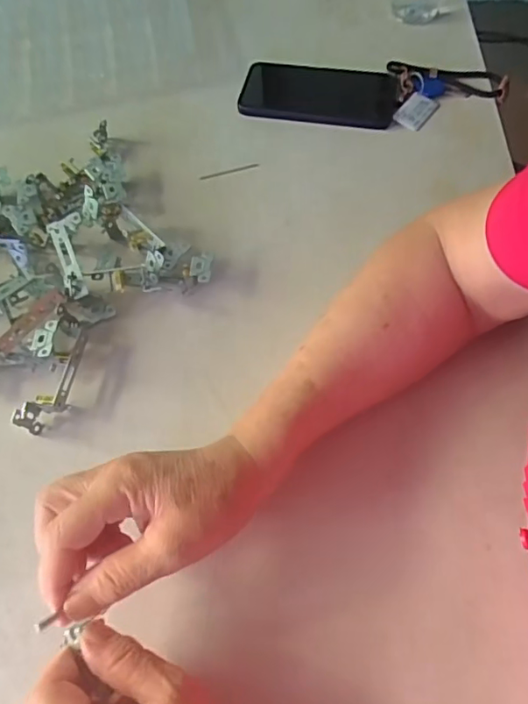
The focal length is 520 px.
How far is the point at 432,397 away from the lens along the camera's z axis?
15.47 inches

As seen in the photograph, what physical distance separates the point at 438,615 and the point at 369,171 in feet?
1.327

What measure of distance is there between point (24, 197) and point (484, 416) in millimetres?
456

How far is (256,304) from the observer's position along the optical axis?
1.498 feet

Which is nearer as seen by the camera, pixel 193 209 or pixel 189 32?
pixel 193 209

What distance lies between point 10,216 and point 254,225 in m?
0.230

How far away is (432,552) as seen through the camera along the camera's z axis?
1.154 ft

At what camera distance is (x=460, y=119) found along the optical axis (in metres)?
0.552

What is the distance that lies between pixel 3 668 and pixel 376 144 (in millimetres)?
549

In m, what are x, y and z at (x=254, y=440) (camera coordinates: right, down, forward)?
(-0.006, 0.055, 0.322)

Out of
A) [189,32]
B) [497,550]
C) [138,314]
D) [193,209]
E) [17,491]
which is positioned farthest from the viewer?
[189,32]

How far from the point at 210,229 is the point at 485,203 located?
0.249 m

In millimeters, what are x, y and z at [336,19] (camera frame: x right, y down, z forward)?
(89, -408, 637)

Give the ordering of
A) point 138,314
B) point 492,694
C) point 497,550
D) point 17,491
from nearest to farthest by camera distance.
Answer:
1. point 492,694
2. point 497,550
3. point 17,491
4. point 138,314

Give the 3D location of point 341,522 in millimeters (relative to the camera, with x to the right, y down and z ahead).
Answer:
(55, 120, 362)

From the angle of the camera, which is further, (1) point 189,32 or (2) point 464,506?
(1) point 189,32

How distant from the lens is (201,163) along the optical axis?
0.537m

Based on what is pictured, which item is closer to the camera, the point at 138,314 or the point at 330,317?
the point at 330,317

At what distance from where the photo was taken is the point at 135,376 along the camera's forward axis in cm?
43.3

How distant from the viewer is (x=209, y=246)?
1.598 feet

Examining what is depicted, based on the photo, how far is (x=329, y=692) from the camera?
0.319 metres

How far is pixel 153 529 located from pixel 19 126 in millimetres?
497

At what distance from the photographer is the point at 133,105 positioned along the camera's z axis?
604 mm
